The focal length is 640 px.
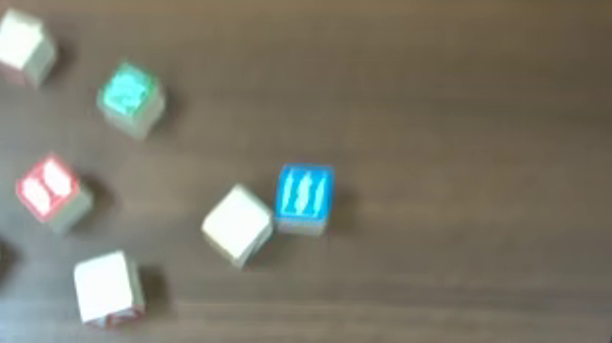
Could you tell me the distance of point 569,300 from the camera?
39.0 centimetres

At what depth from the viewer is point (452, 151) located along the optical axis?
0.425 meters

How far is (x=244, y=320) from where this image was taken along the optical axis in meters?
0.387

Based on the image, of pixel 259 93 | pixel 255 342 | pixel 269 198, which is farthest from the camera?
pixel 259 93

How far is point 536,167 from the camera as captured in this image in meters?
0.421

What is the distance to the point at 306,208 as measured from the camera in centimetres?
38.0

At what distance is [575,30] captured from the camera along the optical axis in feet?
1.508

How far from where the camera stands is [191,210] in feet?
1.348

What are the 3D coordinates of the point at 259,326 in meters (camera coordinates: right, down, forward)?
(-0.028, 0.091, 0.386)

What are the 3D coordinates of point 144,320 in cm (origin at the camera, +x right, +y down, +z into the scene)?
(-9.7, 8.8, 38.7)

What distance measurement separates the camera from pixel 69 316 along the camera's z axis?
38.8 centimetres

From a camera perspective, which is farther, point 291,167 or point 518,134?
point 518,134

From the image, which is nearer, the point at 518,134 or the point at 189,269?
the point at 189,269

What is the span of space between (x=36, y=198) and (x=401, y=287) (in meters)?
0.226

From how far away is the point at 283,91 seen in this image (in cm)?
44.2

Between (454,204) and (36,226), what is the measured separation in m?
0.268

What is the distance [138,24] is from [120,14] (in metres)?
0.017

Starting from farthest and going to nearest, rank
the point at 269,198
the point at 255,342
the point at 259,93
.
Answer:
the point at 259,93 → the point at 269,198 → the point at 255,342

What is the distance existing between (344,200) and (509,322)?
12.2cm

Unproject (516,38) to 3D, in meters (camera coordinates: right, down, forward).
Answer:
(0.153, -0.097, 0.457)

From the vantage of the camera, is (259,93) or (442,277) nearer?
(442,277)

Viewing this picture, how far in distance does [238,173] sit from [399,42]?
0.151 m
